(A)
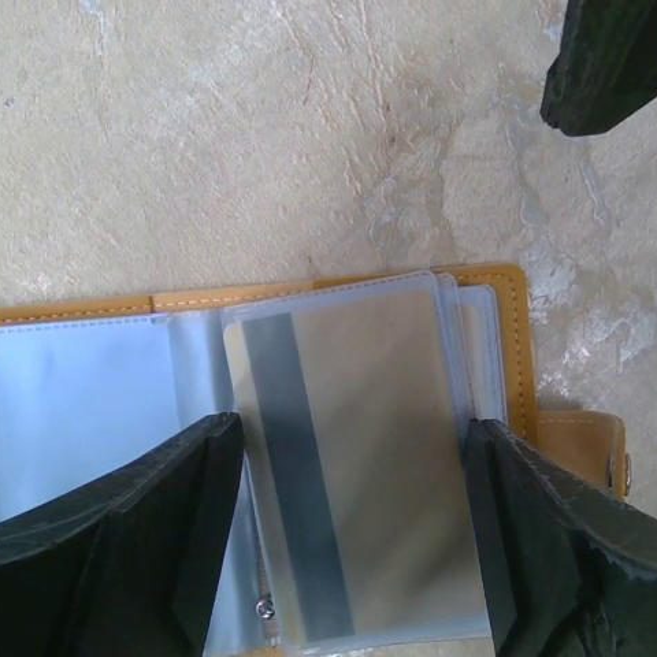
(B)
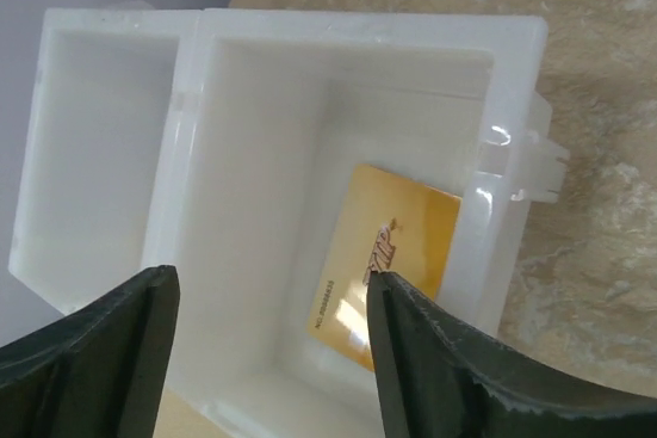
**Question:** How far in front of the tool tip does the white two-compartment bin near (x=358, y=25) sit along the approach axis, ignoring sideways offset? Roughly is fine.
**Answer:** about 58 mm

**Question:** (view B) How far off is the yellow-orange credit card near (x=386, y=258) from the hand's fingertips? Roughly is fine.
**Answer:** about 88 mm

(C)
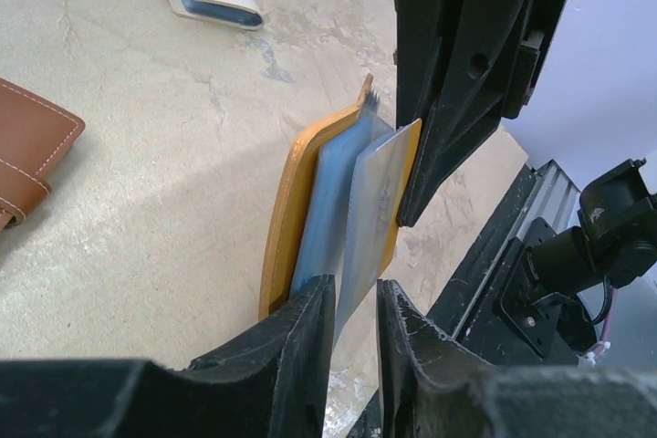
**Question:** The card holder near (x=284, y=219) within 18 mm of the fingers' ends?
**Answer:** no

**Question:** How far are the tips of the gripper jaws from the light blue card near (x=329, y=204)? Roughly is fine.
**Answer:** about 39 mm

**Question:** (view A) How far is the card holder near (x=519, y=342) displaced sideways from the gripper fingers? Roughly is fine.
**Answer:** right: 45 mm

